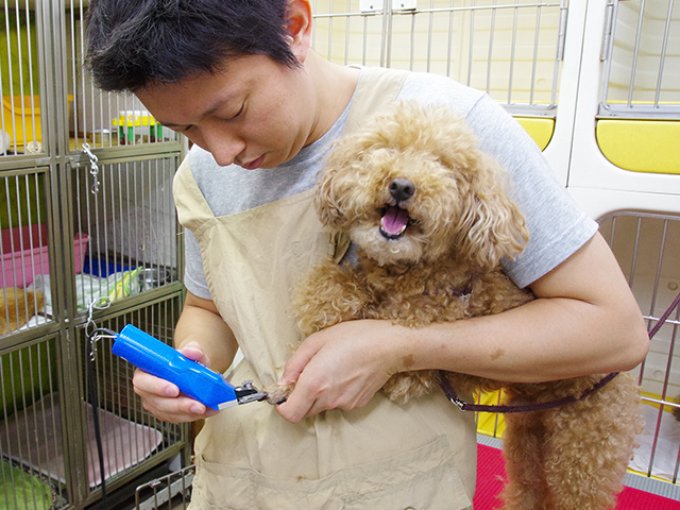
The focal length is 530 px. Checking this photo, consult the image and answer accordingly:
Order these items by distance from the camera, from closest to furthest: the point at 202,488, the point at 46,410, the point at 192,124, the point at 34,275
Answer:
the point at 192,124 < the point at 202,488 < the point at 34,275 < the point at 46,410

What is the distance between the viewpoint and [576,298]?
0.73 meters

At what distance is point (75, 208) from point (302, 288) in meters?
1.36

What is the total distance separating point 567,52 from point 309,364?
108 cm

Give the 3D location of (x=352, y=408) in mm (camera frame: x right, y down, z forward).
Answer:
(17, 211, 725)

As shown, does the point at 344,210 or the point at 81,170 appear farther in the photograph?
the point at 81,170

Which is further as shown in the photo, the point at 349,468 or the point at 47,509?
the point at 47,509

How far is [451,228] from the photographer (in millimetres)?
739

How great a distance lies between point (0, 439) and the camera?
155cm

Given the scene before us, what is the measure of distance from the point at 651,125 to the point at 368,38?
1.34 meters

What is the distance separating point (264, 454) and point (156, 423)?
1.41 metres

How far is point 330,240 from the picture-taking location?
2.76 feet

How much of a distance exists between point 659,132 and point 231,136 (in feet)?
3.46

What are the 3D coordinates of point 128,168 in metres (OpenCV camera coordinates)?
(-0.72, -0.29, 1.79)

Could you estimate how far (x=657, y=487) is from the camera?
1371 mm

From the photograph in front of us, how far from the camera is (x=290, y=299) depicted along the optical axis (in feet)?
2.71

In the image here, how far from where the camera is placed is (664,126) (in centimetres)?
124

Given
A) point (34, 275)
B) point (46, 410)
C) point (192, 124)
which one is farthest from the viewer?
point (46, 410)

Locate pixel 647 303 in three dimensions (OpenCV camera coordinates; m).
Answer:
(1.12, 0.18, 1.91)

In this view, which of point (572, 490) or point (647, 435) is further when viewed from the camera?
point (647, 435)

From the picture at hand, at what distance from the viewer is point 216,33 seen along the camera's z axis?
0.62m

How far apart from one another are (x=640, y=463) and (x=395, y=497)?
115cm

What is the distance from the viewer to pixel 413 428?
0.76 meters
